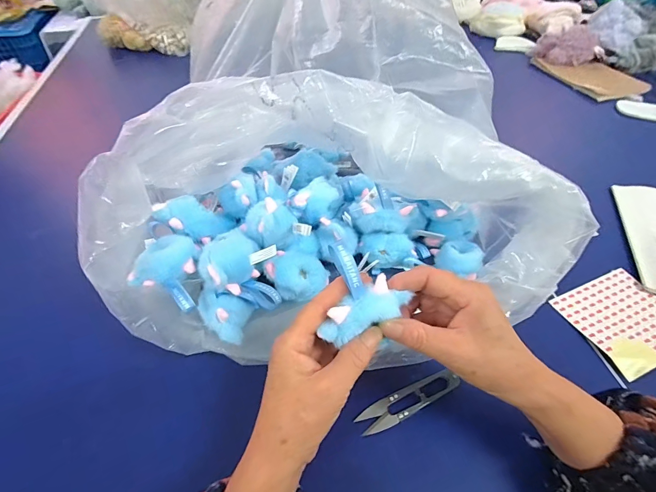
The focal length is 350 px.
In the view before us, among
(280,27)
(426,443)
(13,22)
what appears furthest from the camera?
(13,22)

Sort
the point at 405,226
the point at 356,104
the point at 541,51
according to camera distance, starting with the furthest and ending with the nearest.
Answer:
the point at 541,51, the point at 405,226, the point at 356,104

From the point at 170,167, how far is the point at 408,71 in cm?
30.1

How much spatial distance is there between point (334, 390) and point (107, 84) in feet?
2.913

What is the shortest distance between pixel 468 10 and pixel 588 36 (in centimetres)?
37.0

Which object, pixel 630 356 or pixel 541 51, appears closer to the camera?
pixel 630 356

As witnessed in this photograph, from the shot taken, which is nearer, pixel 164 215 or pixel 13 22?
pixel 164 215

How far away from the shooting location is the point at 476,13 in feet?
3.279

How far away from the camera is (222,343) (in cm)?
32.4

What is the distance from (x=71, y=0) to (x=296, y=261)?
1.391 metres

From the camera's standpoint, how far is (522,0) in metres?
0.997

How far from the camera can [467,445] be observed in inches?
11.81

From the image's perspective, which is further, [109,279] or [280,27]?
[280,27]

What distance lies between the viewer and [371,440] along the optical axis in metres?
0.299

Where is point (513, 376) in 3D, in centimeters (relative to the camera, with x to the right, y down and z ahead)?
(12.7, 8.9, 23.8)

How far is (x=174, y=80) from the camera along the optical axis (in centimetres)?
78.9

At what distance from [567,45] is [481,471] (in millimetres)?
913

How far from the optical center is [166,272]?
12.83 inches

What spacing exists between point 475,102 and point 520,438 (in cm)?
33.7

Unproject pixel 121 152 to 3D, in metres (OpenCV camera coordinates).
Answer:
(-0.177, -0.080, 0.300)

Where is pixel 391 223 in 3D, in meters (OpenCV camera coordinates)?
(0.070, -0.025, 0.384)

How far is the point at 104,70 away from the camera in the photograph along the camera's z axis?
2.758ft

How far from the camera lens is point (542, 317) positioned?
1.278ft
